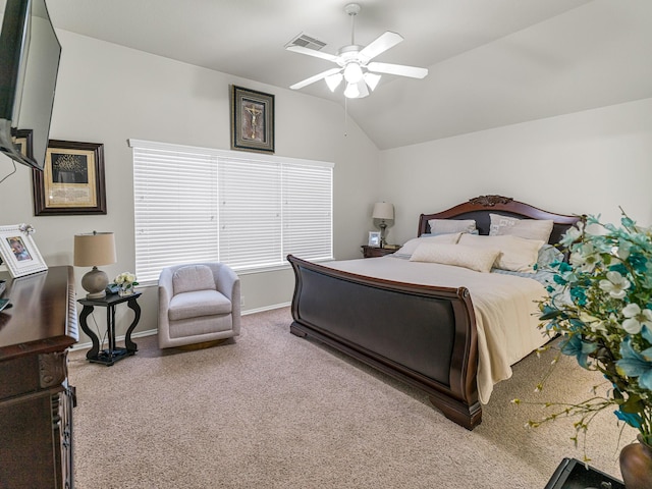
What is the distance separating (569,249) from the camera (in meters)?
0.79

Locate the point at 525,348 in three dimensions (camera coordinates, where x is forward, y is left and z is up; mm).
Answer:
(2426, -1446, -758)

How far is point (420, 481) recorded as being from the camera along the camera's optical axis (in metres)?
1.68

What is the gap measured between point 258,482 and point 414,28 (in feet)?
11.6

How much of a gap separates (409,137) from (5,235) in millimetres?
4725

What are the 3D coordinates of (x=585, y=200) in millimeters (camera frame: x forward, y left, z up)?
(3598, -2792, 477)

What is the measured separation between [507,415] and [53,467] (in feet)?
7.85

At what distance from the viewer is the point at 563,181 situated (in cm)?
375

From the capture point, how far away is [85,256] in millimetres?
2832

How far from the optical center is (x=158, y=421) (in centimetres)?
215

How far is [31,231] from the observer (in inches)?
88.5

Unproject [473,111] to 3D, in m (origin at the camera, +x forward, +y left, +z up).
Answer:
(4.19, -1.85, 1.67)

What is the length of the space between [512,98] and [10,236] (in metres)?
4.70

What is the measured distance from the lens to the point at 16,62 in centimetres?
107

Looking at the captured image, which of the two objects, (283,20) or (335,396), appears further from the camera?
(283,20)

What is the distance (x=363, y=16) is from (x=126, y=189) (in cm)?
280

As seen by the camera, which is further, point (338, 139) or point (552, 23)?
point (338, 139)

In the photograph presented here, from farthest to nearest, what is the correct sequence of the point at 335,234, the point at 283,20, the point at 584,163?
the point at 335,234 → the point at 584,163 → the point at 283,20

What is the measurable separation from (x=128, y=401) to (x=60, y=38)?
10.5 ft

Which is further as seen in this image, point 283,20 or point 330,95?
point 330,95

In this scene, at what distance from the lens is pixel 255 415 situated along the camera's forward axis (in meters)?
2.22

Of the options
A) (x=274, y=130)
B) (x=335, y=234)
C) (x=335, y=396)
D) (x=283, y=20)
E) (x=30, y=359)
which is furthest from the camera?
(x=335, y=234)

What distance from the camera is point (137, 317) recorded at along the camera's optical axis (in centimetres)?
315
